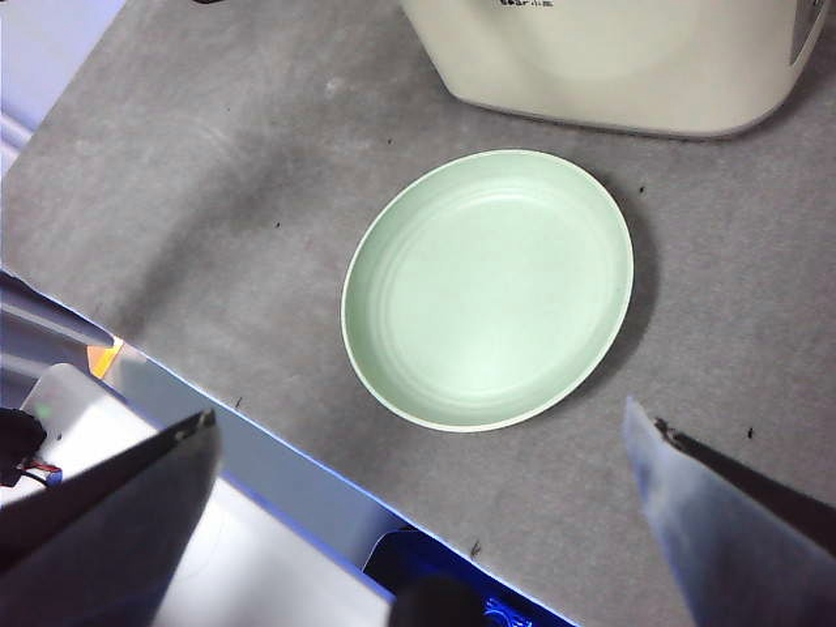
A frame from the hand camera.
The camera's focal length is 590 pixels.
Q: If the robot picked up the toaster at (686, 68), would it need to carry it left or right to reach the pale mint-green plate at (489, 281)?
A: left
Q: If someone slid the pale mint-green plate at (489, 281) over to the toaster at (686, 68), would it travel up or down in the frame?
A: up
